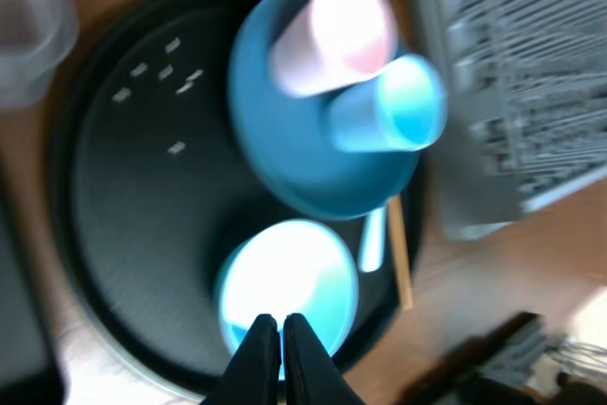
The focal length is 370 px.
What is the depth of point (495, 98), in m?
0.366
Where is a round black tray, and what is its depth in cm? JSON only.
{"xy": [162, 200], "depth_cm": 28.1}
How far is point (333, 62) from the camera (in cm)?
25.8
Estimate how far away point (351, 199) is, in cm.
34.0
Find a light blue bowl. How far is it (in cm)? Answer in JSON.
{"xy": [287, 275], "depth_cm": 32.5}
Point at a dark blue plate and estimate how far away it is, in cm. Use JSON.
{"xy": [332, 183], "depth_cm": 35.5}
